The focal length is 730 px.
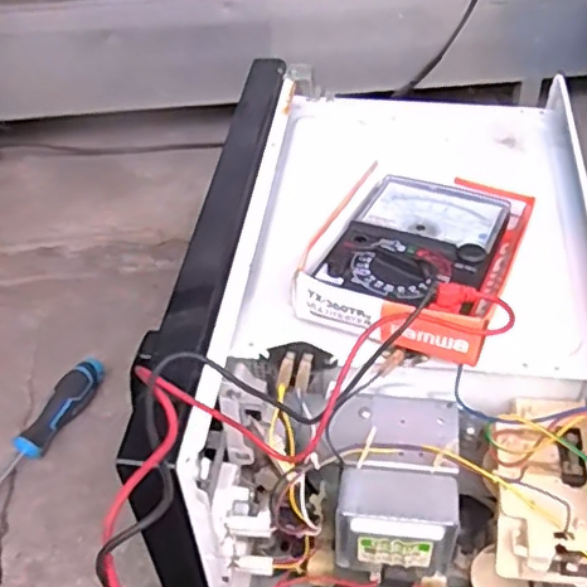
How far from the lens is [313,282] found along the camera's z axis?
1.521ft

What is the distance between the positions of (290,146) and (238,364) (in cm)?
24.1

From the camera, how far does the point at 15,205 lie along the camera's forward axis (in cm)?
90.1

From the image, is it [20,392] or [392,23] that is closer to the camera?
[20,392]

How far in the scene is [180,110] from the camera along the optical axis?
3.143 feet

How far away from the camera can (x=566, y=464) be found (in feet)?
1.46

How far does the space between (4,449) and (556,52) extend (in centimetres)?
80.0

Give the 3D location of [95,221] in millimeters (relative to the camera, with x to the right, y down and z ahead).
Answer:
(-225, -82, 846)

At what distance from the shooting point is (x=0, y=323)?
2.774ft

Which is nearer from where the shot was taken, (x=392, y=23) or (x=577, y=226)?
(x=577, y=226)

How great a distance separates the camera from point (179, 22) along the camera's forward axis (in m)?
0.89

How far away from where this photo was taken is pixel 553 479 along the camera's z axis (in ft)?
1.44

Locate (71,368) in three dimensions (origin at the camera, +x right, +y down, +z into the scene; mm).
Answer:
(-231, 78, 772)

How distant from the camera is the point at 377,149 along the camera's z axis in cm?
63.7

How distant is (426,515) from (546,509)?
7.1cm

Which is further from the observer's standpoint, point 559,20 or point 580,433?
point 559,20

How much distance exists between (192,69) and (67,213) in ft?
0.78

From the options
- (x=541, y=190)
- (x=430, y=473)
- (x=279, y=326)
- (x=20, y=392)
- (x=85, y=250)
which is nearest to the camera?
(x=430, y=473)

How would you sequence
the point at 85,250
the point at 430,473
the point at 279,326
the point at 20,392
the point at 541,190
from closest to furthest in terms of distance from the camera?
the point at 430,473
the point at 279,326
the point at 541,190
the point at 20,392
the point at 85,250

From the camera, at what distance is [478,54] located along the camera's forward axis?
0.92m

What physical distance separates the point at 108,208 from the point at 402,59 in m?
0.41

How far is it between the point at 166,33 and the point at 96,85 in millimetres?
112

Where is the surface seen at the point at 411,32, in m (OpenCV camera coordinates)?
(0.144, -0.319, 0.898)
